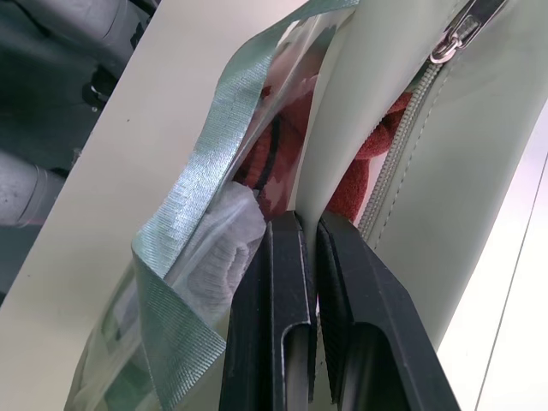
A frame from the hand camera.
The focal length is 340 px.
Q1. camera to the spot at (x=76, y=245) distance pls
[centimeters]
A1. 21.0 cm

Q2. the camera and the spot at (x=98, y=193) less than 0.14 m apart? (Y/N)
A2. N

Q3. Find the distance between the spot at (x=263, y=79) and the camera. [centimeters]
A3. 15.3 cm

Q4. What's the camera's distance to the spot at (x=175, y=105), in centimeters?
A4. 23.0 cm

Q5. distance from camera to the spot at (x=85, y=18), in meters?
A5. 0.379 m

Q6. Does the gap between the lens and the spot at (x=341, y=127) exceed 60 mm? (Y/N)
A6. Y

